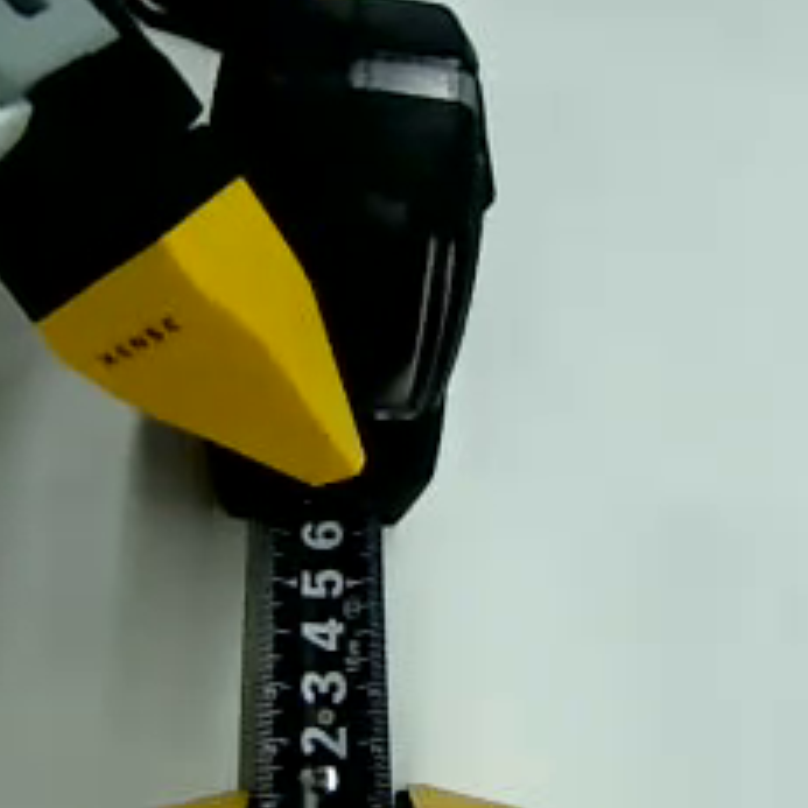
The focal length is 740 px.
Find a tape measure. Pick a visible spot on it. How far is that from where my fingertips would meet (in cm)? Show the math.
Where the fingertips would meet: at (360, 782), depth: about 12.5 cm
Tape measure: at (313, 683), depth: about 12.4 cm
Ahead = object depth - fingertip depth = 12.4 - 12.5 = -0.1 cm
Right of the fingertips: about -0.8 cm
Down from the fingertips: about -2.0 cm
Distance = sqrt(ahead^2 + right^2 + down^2) = sqrt((-0.1)^2 + (-0.8)^2 + (-2.0)^2) = 2.2 cm
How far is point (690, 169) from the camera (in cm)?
22.9
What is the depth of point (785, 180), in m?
0.235
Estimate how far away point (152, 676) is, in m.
0.138
